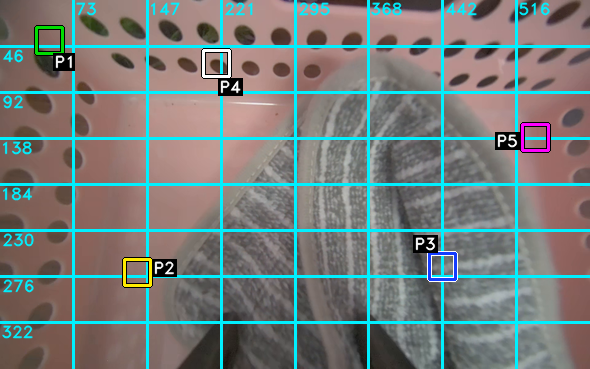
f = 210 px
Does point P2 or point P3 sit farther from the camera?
point P2

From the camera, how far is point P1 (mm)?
85 mm

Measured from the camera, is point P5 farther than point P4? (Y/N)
Y

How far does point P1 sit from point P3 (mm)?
183 mm

